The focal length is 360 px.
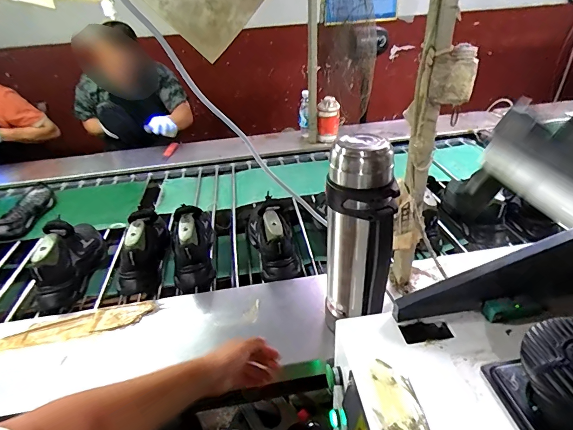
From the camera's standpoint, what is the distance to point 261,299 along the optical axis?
83.4 cm

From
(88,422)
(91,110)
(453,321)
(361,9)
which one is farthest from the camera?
(361,9)

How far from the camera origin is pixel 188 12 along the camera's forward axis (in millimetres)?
526

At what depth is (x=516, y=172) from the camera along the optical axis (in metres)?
0.363

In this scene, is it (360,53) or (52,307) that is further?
(360,53)

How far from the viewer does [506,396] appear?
1.554ft

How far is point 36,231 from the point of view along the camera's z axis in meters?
1.121

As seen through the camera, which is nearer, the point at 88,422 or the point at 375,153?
the point at 88,422

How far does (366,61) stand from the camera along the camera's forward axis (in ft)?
6.070

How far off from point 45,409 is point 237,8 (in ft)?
1.827

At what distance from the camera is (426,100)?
2.135 feet

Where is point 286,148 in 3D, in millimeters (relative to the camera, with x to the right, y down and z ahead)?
(1, -298, 1631)

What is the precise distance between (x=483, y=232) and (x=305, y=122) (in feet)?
3.037

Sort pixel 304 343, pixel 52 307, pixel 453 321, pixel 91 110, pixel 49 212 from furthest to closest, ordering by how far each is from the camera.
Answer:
pixel 91 110 > pixel 49 212 > pixel 52 307 > pixel 304 343 > pixel 453 321

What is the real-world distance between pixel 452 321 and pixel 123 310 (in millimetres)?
685

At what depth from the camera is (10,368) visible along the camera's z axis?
0.746 meters

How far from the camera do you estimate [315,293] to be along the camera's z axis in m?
0.813

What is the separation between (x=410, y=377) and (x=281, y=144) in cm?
127.5

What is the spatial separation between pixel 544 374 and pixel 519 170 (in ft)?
0.774

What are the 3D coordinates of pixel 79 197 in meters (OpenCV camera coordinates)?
(-0.759, -0.064, 1.336)

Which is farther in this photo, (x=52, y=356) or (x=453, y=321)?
(x=52, y=356)

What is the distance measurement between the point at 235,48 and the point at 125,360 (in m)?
1.948

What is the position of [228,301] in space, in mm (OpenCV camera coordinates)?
(-135, 199, 843)
